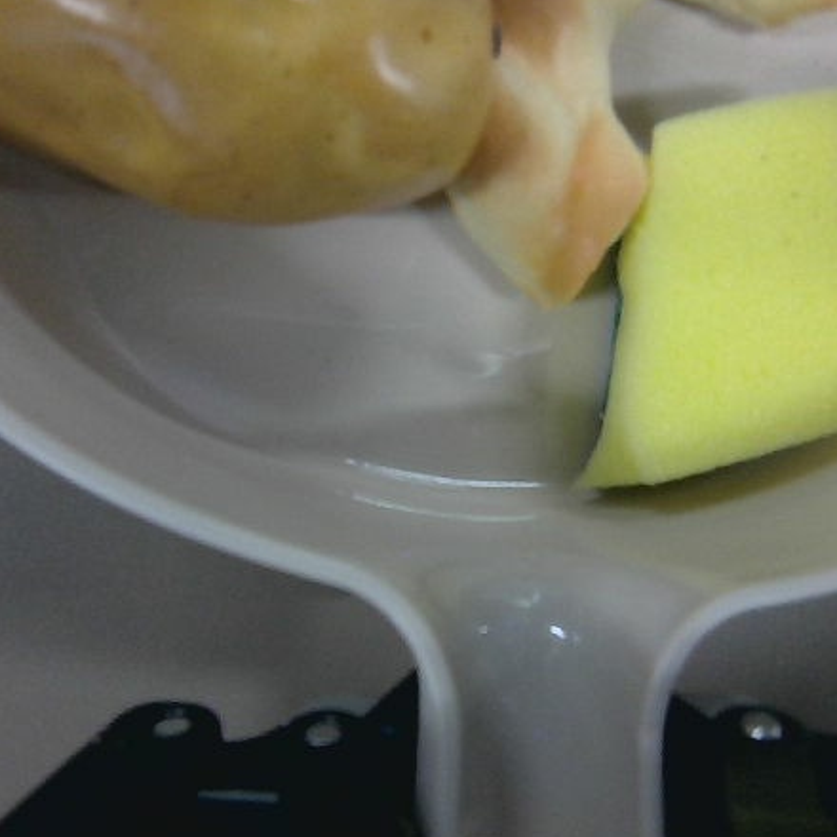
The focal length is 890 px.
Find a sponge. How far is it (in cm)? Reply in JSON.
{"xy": [765, 339], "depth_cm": 16.7}
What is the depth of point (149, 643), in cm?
18.5
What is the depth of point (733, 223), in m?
0.167
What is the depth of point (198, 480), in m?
0.152
